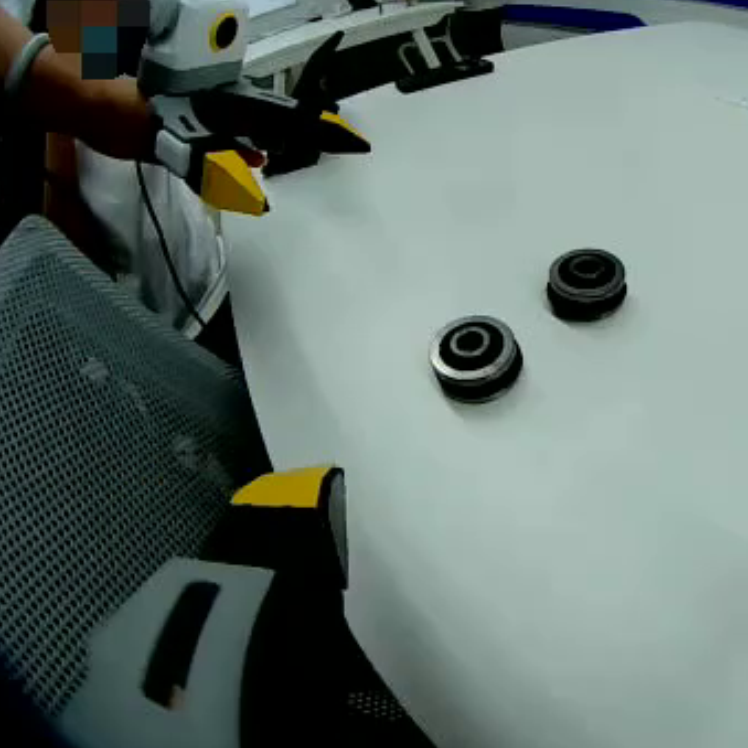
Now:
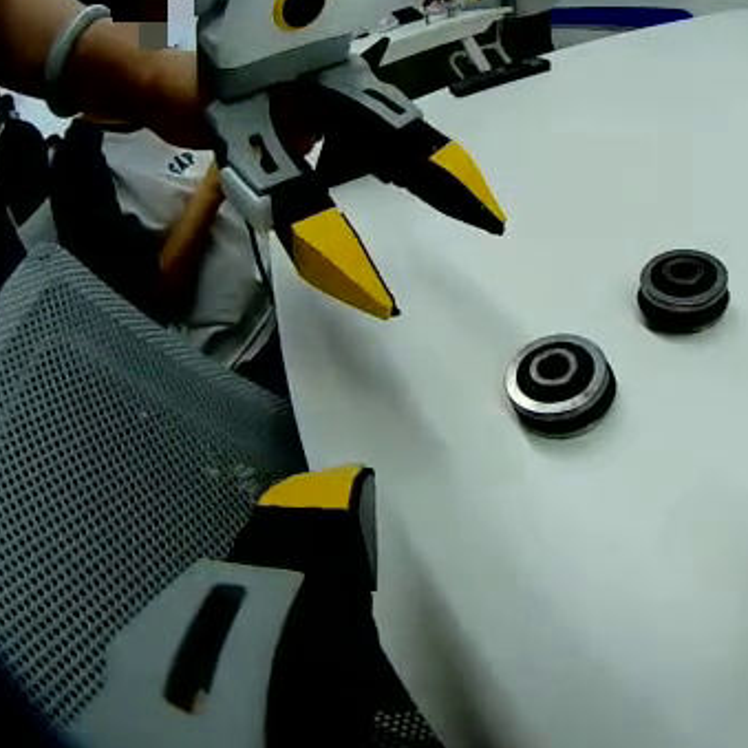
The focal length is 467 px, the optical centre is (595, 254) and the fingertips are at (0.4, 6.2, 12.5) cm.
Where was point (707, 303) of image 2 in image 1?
[606, 294]
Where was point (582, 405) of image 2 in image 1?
[491, 374]
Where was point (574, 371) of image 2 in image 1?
[487, 346]
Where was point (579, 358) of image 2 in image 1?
[491, 335]
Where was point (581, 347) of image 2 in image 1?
[494, 326]
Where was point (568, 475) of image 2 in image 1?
[479, 436]
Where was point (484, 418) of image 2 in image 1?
[408, 381]
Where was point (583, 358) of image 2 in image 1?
[495, 336]
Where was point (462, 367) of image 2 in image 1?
[391, 335]
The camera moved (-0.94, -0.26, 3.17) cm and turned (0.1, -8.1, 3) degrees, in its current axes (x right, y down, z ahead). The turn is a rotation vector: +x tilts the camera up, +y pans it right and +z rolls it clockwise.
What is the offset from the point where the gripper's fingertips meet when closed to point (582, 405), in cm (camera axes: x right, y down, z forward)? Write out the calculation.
In image 1: (491, 374)
Lens distortion: small
Without the rotation = (491, 374) rotated by (-0.1, 8.1, -3) degrees = (565, 376)
Shift in y = 376 - 405 = -29 px
Pixels from centre = 376 - 254 = 122 px
Depth = (focal length * move down - pixels from centre * move ahead) / shift = (467 * (-0.26) - 122 * 3.17) / (-29) = (-121.42 - 386.74) / (-29) = -508.16 / (-29) = 17.5 cm
Right of the camera: about -0.5 cm
Down from the camera: about 5.9 cm
Offset = (right, down, depth) - fingertips = (-0.5, 5.9, 17.5) - (0.4, 6.2, 12.5) = (-0.9, -0.3, 5.0) cm
Between the fingers? no
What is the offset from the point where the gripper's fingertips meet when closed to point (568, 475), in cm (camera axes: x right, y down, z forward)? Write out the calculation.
In image 1: (479, 436)
Lens distortion: too large to triangulate
Depth by eye: about 15.9 cm
Right of the camera: about -1.0 cm
Down from the camera: about 8.2 cm
Offset = (right, down, depth) - fingertips = (-1.0, 8.2, 15.9) - (0.4, 6.2, 12.5) = (-1.4, 2.0, 3.4) cm
Between the fingers? no
